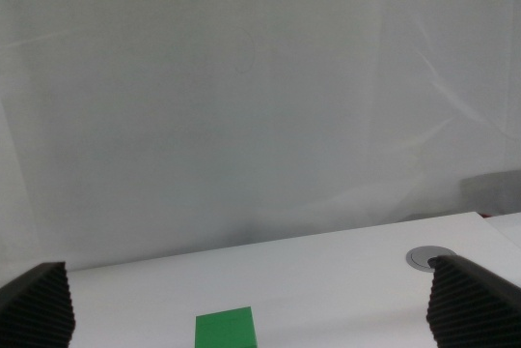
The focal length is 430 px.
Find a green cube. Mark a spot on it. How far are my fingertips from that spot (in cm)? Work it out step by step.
Where the fingertips would meet: at (257, 294), depth: about 11.9 cm
Green cube: at (226, 328), depth: about 37.8 cm
Ahead = object depth - fingertip depth = 37.8 - 11.9 = 25.9 cm
Right of the fingertips: about -1.1 cm
Down from the fingertips: about 9.9 cm
Total distance = sqrt(ahead^2 + right^2 + down^2) = sqrt(25.9^2 + (-1.1)^2 + 9.9^2) = 27.7 cm
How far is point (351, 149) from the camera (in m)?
0.606
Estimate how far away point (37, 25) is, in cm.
51.1
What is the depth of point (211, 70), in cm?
54.5
